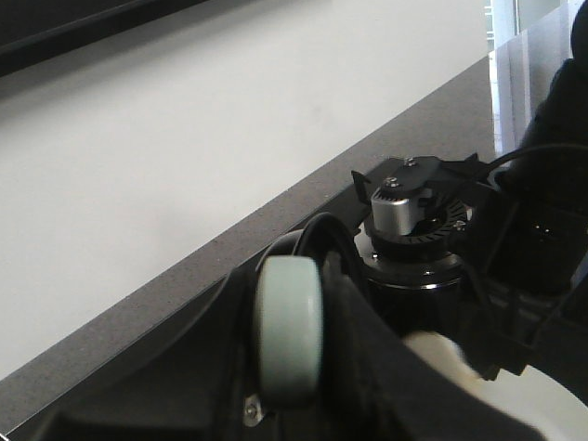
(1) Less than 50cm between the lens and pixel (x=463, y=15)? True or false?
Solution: False
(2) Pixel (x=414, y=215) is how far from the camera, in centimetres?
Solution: Approximately 28.6cm
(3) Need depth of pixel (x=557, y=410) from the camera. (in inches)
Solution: Approximately 13.3in
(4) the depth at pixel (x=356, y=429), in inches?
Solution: Approximately 3.0in
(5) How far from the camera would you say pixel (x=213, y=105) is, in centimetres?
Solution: Approximately 62.4cm
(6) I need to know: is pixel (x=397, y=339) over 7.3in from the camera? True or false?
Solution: False
